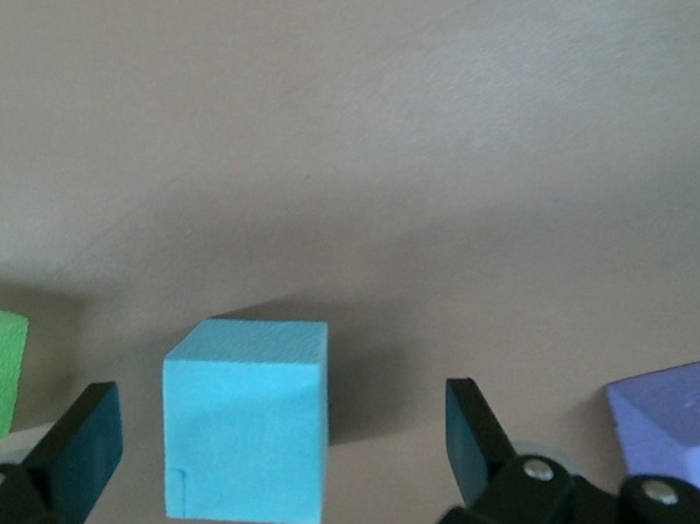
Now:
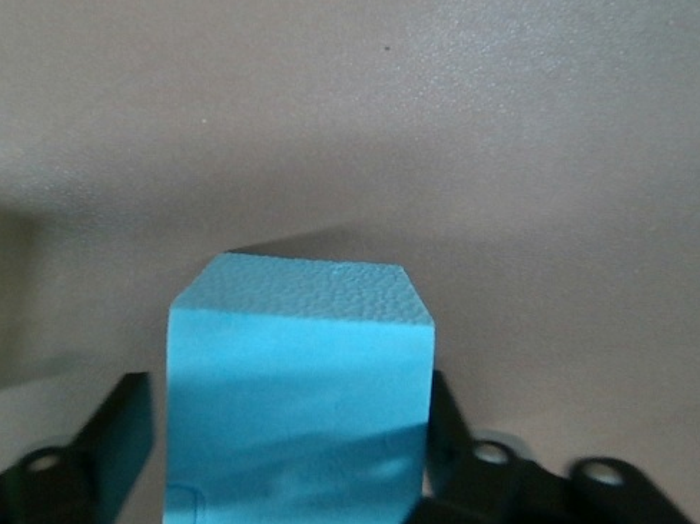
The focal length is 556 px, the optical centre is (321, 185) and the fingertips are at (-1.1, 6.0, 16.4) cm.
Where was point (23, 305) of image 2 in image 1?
[75, 361]
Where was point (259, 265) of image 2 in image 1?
[228, 327]
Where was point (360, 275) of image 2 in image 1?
[293, 331]
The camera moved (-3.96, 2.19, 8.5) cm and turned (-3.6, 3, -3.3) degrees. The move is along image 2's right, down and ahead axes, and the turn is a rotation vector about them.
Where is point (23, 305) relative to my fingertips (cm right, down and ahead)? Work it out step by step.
In image 1: (75, 361)
Lens distortion: small
Without the rotation = (75, 361) rotated by (3.6, -3, 3.3) degrees = (35, 312)
Shift in x = 35 − 23 = 12 px
Pixels from centre = 35 − 321 = -286 px
Depth = (focal length × move right − pixels from centre × move ahead) / shift = (556 × (-3.96) − (-286) × 8.5) / 12 = (-2201.76 − (-2431)) / 12 = 229.24 / 12 = 19.1 cm
Right of the camera = (x − centre x) × depth / focal length = (23 − 321) × 19.1 / 556 = -10.2 cm
Down from the camera = (y − centre y) × depth / focal length = (305 − 185) × 19.1 / 556 = 4.1 cm
From the fingertips = (right, down, depth) − fingertips = (-10.2, 4.1, 19.1) − (-1.1, 6.0, 16.4) = (-9.1, -1.9, 2.7) cm
Would closing now pinch that exact spot? no
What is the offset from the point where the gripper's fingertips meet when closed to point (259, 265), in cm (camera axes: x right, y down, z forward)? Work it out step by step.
In image 1: (228, 327)
Lens distortion: small
Without the rotation = (228, 327) rotated by (3.6, -3, 3.3) degrees = (192, 285)
Shift in x = 192 − 259 = -67 px
Pixels from centre = 192 − 321 = -129 px
Depth = (focal length × move right − pixels from centre × move ahead) / shift = (556 × (-3.96) − (-129) × 8.5) / (-67) = (-2201.76 − (-1096.5)) / (-67) = -1105.26 / (-67) = 16.5 cm
Right of the camera = (x − centre x) × depth / focal length = (259 − 321) × 16.5 / 556 = -1.8 cm
Down from the camera = (y − centre y) × depth / focal length = (265 − 185) × 16.5 / 556 = 2.4 cm
From the fingertips = (right, down, depth) − fingertips = (-1.8, 2.4, 16.5) − (-1.1, 6.0, 16.4) = (-0.7, -3.6, 0.1) cm
Would closing now pinch that exact spot? no
